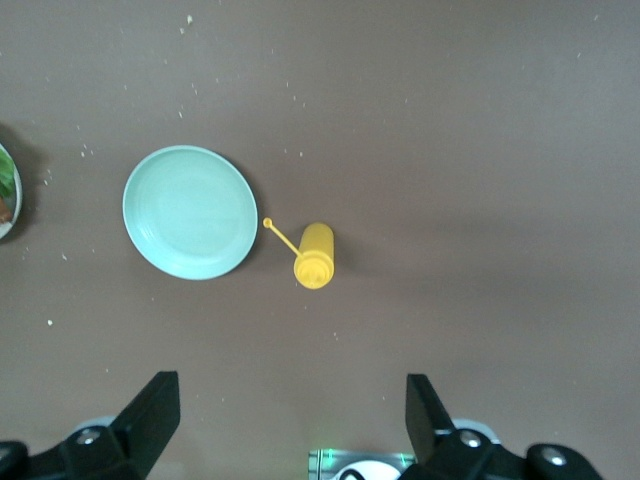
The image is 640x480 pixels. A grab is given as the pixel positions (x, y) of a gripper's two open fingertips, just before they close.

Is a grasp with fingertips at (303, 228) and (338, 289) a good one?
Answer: Yes

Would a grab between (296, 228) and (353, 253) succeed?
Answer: No

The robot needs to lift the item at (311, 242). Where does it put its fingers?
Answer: [[284, 259], [344, 270]]

